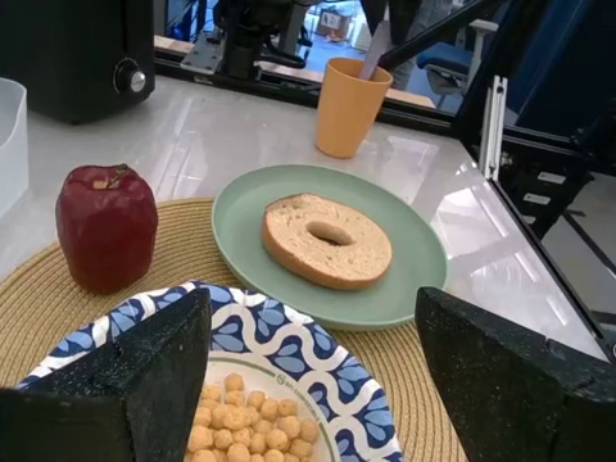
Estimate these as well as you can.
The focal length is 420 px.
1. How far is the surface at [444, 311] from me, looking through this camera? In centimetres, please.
9.3
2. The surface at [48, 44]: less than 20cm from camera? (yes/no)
No.
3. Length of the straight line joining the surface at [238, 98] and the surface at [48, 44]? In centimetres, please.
27.0
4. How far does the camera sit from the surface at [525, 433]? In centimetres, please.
7.0
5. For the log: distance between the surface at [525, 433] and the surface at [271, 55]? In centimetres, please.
65.8
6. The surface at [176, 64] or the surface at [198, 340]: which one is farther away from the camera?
surface at [176, 64]
